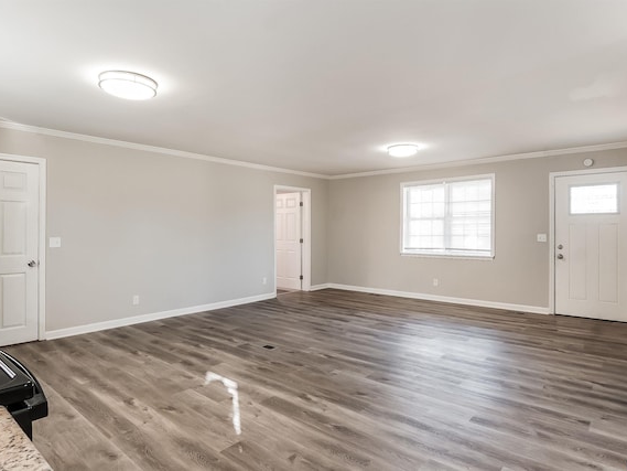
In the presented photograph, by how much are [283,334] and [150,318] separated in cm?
205

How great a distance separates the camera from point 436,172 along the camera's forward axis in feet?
23.0

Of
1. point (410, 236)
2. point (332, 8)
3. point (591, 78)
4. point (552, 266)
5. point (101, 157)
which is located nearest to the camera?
point (332, 8)

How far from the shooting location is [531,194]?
609cm

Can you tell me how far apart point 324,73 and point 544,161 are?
4.51 m

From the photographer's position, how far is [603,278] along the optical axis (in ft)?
18.3

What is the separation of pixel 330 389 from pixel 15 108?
3947mm

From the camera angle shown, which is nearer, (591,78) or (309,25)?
(309,25)

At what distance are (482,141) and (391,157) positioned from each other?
1421mm

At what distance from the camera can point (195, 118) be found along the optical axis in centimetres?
413

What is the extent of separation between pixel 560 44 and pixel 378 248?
5443mm

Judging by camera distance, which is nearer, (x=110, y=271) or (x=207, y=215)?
(x=110, y=271)

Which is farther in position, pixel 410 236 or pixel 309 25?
pixel 410 236

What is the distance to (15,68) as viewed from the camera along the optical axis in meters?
2.84

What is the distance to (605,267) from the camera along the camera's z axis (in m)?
5.55

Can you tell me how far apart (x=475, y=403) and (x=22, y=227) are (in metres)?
4.91

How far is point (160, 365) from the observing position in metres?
3.71

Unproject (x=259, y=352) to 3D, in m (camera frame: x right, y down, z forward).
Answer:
(-0.57, 1.24, 4.14)

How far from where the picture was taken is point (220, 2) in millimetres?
2052

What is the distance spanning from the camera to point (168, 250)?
18.6 feet

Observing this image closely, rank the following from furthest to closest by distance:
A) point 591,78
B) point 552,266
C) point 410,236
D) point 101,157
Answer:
point 410,236 → point 552,266 → point 101,157 → point 591,78

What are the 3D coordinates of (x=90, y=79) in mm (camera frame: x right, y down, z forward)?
(-1763, -1229, 3058)

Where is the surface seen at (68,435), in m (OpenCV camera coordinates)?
(-1.54, 1.26, 2.43)
